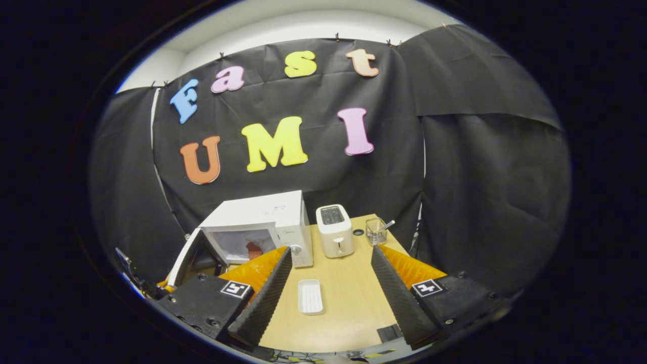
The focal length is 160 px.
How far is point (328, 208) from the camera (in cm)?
74.6
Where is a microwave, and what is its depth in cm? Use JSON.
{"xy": [264, 220], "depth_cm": 49.8}
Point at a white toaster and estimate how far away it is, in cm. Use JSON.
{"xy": [333, 221], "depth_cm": 62.1}
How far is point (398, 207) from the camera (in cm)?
102.9
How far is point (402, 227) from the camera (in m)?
1.11
